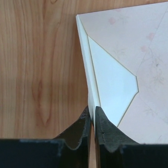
Work out how far the letter at pixel (x=114, y=83) is from the camera's viewpoint. (Unit: inches) Format: JSON
Answer:
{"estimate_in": 7.0}
If we only count the gripper's forward direction, how far is the pink flowered envelope at pixel (x=159, y=58) from the fingertips, in inches? Format: JSON
Answer:
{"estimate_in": 2.4}
What is the lateral distance, with direction, from the gripper tips to the letter at pixel (x=114, y=83), in inches? Format: JSON Use signs: + is right.
Answer:
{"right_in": 0.8}
